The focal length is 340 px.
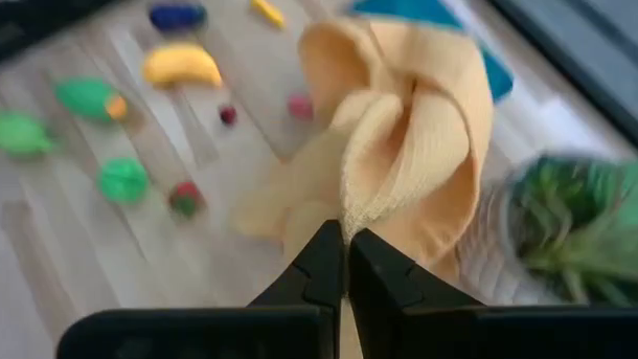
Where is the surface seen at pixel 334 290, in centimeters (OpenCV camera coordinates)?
(0.3, 2.1, 6.5)

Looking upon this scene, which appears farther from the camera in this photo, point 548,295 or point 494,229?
point 494,229

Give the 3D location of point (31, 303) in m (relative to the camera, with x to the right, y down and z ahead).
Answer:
(-0.311, 0.134, 0.368)

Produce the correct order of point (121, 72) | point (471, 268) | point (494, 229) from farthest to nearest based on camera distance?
point (121, 72) > point (471, 268) > point (494, 229)

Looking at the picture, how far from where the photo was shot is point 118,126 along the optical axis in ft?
1.38

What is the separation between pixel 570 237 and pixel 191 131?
0.39 meters

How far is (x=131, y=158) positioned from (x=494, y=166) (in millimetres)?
433

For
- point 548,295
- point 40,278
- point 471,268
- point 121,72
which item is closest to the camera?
point 548,295

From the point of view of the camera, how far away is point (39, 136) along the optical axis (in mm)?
397

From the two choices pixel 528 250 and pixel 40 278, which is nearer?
pixel 528 250

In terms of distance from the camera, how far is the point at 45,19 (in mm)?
445

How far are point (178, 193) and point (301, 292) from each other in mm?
343

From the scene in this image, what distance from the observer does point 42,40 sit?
1.486 ft

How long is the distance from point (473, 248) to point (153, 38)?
466 mm

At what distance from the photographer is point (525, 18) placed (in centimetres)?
44.4

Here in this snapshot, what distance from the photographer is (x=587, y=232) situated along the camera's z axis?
0.22 meters

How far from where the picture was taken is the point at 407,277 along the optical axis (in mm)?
69

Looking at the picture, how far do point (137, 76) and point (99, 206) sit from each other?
0.562ft

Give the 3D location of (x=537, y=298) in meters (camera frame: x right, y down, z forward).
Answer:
(0.158, 0.086, 0.245)

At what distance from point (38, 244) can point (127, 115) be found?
177mm

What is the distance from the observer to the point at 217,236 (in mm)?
384

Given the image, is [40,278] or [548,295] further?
[40,278]

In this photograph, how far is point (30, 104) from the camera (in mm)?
431
